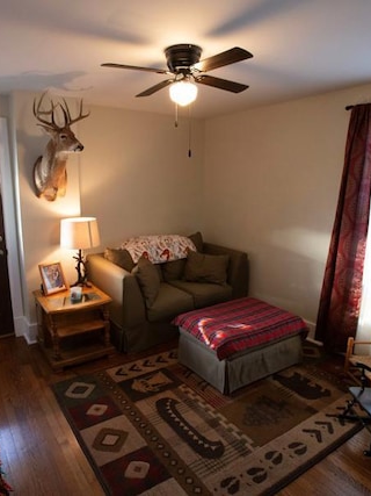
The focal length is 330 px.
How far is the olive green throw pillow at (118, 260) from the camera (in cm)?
362.1
